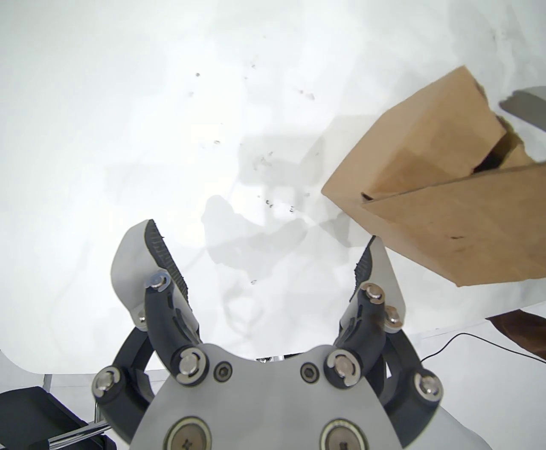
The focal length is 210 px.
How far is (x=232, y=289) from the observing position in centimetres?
19.6

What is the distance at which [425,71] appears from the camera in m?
0.156

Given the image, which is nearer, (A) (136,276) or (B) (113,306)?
(A) (136,276)

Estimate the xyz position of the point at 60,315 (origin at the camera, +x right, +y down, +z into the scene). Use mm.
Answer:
(-217, 91, 201)

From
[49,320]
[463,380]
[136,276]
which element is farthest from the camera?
[463,380]

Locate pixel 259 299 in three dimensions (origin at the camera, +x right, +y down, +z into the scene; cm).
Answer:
(-0.6, 6.8, 19.8)

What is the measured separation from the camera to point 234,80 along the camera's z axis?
0.157 m

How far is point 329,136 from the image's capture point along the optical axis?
0.167m

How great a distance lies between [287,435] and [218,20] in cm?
23.6

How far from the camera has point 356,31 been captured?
150mm

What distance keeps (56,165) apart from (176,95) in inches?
4.90

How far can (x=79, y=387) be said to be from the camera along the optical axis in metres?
1.058

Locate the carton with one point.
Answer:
(447, 191)

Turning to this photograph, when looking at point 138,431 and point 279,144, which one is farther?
point 279,144

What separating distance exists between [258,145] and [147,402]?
0.168m

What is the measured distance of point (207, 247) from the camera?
18.6cm

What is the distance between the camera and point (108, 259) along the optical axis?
18.8 cm
